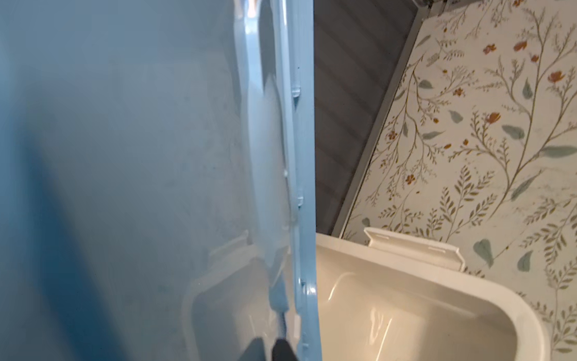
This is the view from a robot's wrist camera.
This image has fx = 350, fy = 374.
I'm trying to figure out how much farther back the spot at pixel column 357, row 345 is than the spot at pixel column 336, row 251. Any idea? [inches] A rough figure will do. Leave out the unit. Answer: 3
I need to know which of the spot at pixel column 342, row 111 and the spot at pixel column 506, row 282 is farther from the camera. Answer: spot at pixel column 342, row 111
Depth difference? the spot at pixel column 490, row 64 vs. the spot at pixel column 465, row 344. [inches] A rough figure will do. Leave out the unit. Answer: 5
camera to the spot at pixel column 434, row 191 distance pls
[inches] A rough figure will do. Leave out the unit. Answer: 21
